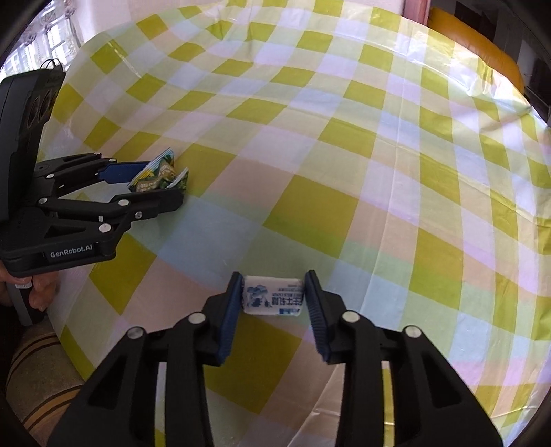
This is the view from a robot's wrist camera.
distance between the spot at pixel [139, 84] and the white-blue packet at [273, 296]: 39.1 centimetres.
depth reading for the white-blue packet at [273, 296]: 11.2 centimetres.
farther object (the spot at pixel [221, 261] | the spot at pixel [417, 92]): The spot at pixel [417, 92].
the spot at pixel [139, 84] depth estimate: 24.8 centimetres.
